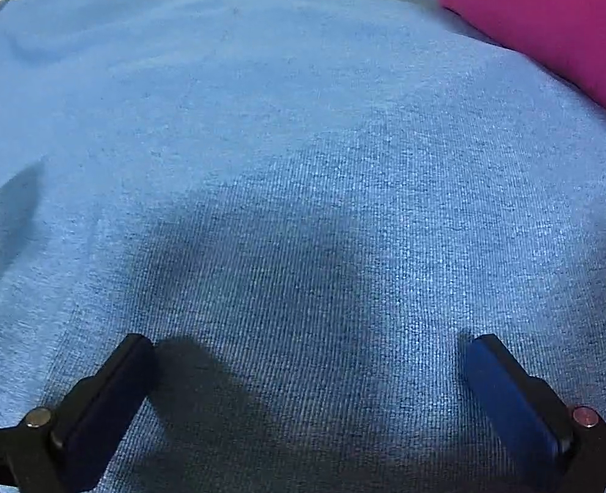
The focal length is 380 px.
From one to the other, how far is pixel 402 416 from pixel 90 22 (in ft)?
1.689

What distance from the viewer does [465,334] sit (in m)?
0.107

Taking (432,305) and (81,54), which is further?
(81,54)

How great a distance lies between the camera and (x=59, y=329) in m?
0.115

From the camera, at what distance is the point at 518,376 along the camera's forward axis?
7.8cm

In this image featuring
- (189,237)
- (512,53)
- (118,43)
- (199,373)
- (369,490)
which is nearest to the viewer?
(369,490)

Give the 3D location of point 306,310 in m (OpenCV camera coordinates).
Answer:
(0.001, 0.020, 0.116)

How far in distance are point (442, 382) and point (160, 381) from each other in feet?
0.274

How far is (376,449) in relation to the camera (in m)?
0.090

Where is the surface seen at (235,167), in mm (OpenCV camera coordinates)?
(-29, -33, 154)

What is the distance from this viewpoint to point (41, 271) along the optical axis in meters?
0.132

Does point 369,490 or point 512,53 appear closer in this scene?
point 369,490

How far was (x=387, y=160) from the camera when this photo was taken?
150mm

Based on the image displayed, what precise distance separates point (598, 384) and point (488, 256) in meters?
0.062

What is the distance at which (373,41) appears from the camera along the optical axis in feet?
0.733

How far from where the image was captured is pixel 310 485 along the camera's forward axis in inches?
3.35

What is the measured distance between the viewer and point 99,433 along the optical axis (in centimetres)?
7.0

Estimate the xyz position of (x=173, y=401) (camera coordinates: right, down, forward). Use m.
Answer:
(-0.038, 0.046, 0.100)

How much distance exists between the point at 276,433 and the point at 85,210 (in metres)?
0.126

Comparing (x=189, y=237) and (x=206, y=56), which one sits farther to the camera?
(x=206, y=56)

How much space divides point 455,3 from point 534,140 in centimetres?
18.4

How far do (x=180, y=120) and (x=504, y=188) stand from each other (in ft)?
0.525

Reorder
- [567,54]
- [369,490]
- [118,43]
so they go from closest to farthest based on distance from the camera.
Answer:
[369,490]
[567,54]
[118,43]
